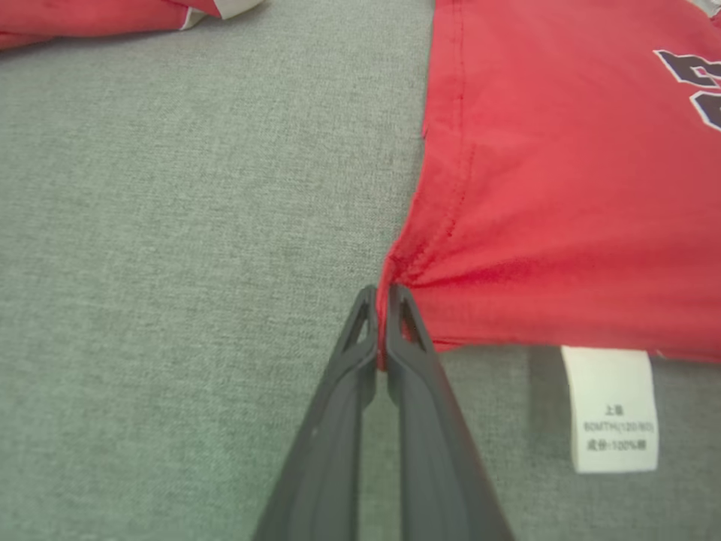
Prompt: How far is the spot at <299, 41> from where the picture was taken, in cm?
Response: 20.6 cm.

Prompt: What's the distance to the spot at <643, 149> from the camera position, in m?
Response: 0.155 m.

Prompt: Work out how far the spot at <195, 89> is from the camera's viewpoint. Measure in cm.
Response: 17.9 cm.

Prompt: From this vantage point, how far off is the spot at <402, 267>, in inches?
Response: 4.8 in.

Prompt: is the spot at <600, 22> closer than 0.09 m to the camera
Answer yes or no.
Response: No.

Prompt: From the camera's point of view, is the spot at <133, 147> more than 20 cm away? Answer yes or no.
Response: No.

